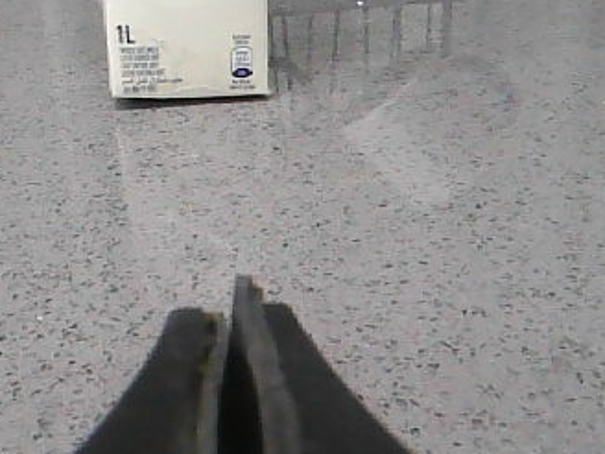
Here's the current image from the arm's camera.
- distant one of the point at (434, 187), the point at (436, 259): the point at (434, 187)
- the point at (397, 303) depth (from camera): 27 cm
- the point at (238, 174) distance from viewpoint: 36 cm
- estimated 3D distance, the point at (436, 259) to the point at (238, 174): 10 cm
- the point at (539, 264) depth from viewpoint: 29 cm
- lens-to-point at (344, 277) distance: 29 cm
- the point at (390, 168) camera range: 35 cm
